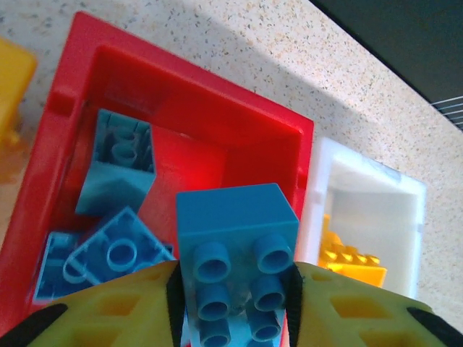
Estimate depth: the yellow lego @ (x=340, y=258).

17.2 cm

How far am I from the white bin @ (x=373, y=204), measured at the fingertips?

18.5 cm

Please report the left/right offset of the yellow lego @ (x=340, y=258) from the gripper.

Right: 6.4 cm

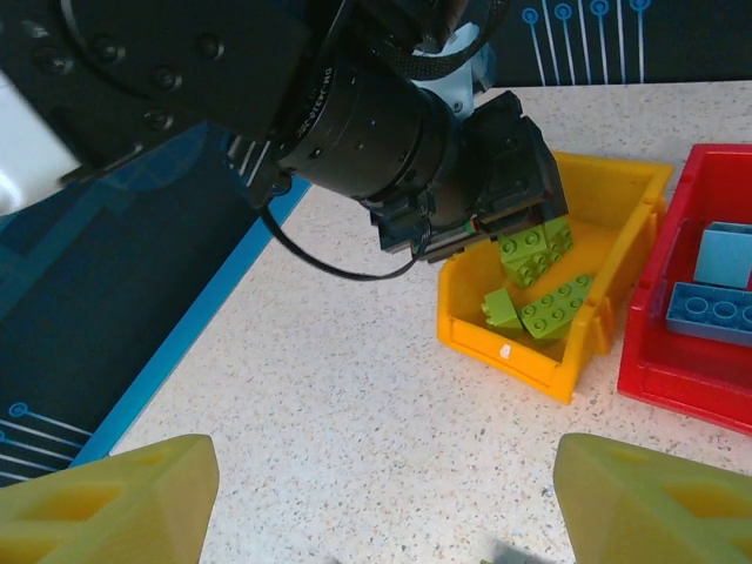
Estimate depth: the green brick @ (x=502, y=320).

37.0 cm

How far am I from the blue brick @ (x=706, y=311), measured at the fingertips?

31.7 cm

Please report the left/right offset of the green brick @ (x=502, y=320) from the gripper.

Right: 9.8 cm

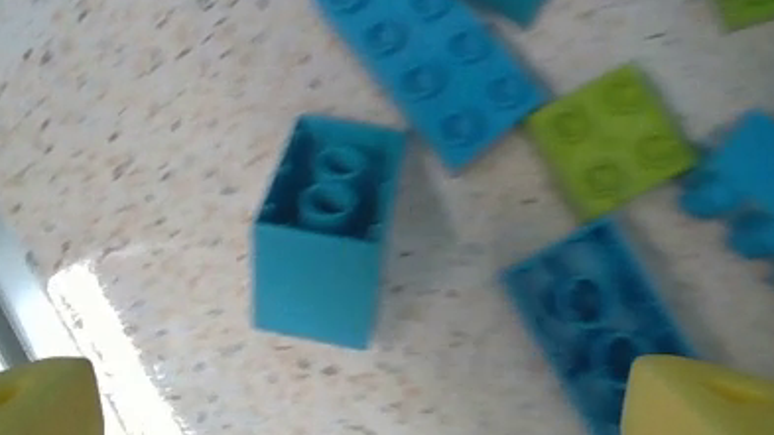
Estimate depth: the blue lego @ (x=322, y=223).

19.1 cm

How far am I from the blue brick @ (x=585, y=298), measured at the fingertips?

11.5 cm

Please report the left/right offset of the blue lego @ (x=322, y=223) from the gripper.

Left: 0.9 cm

